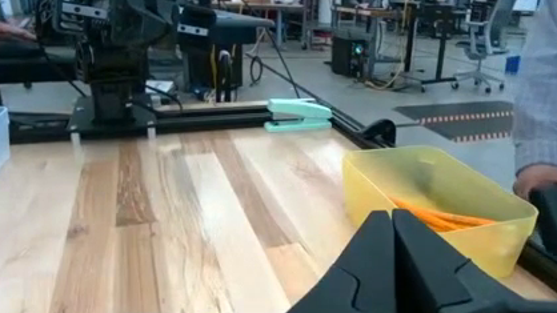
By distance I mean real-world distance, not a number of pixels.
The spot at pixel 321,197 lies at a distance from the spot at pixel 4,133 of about 41.1cm.
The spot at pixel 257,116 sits 77.4cm from the camera.
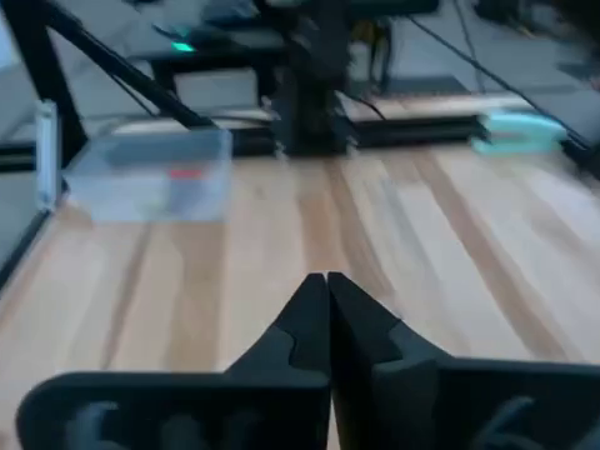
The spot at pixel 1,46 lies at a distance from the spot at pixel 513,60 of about 419.8cm.
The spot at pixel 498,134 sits 60.7cm from the camera.
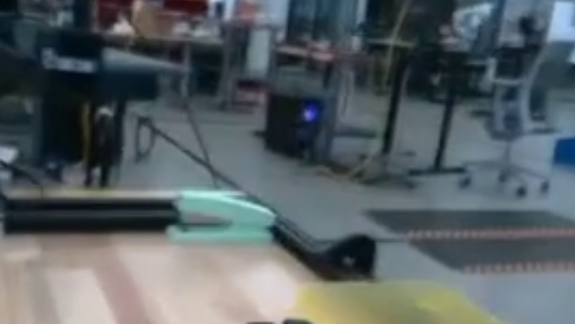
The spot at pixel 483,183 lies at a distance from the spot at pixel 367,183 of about 90.8cm.
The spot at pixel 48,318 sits 52.7cm from the camera.
